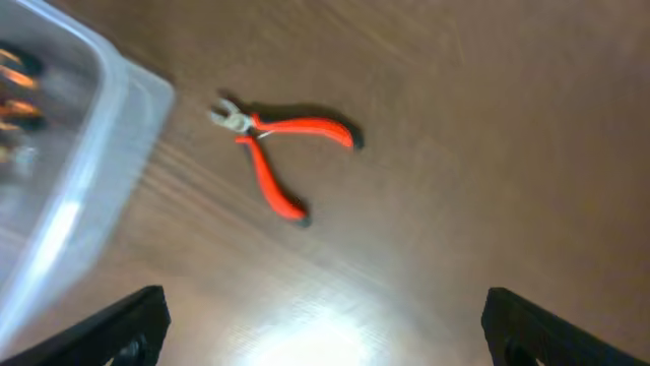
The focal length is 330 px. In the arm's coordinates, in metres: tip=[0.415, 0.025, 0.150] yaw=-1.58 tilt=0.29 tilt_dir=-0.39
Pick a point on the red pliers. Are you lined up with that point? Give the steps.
Red pliers: pixel (251, 125)
Going straight down, the gripper lands at: (300, 193)
Offset right in the picture ≈ -0.035 m
Offset up in the picture ≈ 0.052 m
Picture right, in the arm's axes = (cos(yaw), sin(yaw)) = (cos(-1.58), sin(-1.58)) = (-0.009, -1.000)
Picture up, in the arm's axes = (-sin(yaw), cos(yaw)) = (1.000, -0.009)
Move = offset right * picture right + offset up * picture up = -0.035 * (-0.009, -1.000) + 0.052 * (1.000, -0.009) = (0.052, 0.035) m
New position = tip + move = (0.415, 0.025) + (0.052, 0.035) = (0.467, 0.060) m
Length of the move = sqrt(0.052^2 + 0.035^2) = 0.063 m
Lined up (within 0.02 m)? 0.063 >= 0.02, so no
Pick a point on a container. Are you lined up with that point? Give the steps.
Container: pixel (103, 100)
Going straight down, the gripper lands at: (300, 193)
Offset right in the picture ≈ -0.140 m
Offset up in the picture ≈ 0.070 m
Picture right, in the arm's axes = (cos(yaw), sin(yaw)) = (cos(-1.58), sin(-1.58)) = (-0.009, -1.000)
Picture up, in the arm's axes = (-sin(yaw), cos(yaw)) = (1.000, -0.009)
Move = offset right * picture right + offset up * picture up = -0.140 * (-0.009, -1.000) + 0.070 * (1.000, -0.009) = (0.071, 0.139) m
New position = tip + move = (0.415, 0.025) + (0.071, 0.139) = (0.486, 0.164) m
Length of the move = sqrt(0.071^2 + 0.139^2) = 0.156 m
Lined up (within 0.02 m)? 0.156 >= 0.02, so no
